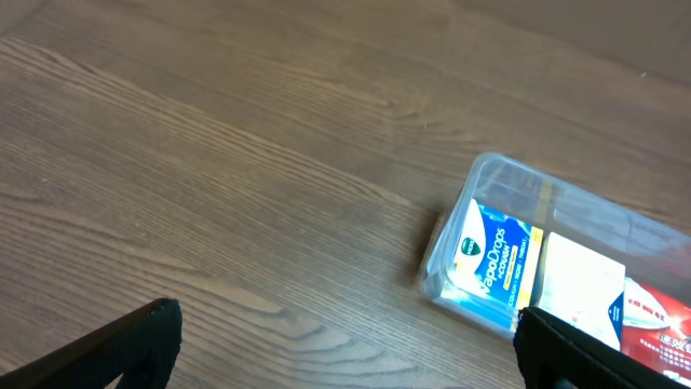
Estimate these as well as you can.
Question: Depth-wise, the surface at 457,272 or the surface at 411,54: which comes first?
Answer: Pretty sure it's the surface at 457,272.

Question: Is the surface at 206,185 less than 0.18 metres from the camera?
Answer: nope

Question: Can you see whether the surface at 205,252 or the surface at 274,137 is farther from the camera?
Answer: the surface at 274,137

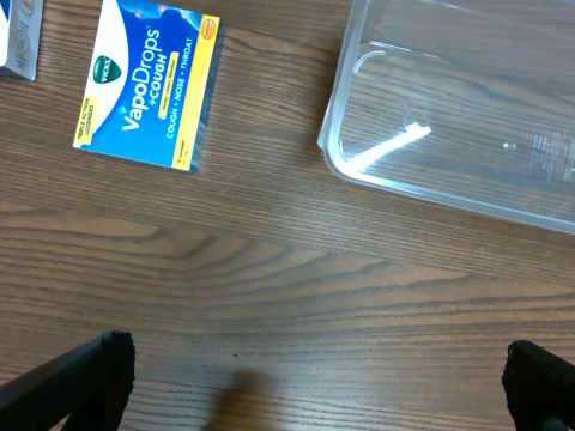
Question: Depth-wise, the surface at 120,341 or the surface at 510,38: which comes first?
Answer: Pretty sure it's the surface at 120,341.

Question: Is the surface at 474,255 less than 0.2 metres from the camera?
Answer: nope

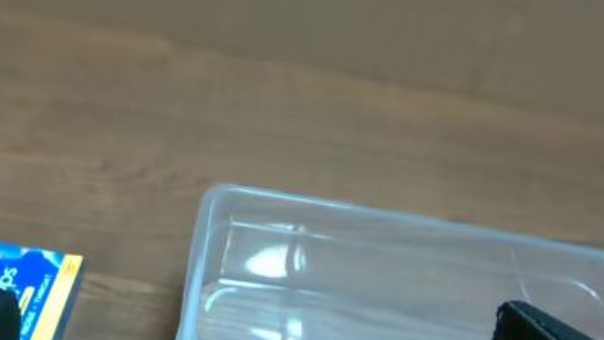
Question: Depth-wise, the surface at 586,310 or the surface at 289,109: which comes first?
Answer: Pretty sure it's the surface at 586,310.

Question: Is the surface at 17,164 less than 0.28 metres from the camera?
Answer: nope

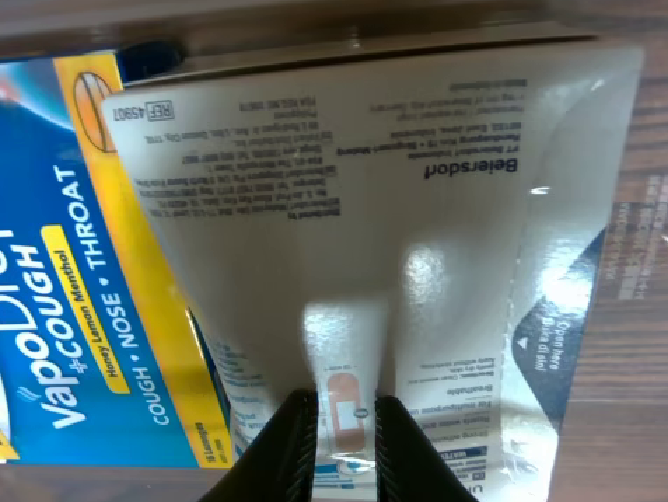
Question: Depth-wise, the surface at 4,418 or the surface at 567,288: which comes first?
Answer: Pretty sure it's the surface at 567,288.

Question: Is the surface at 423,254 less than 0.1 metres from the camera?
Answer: yep

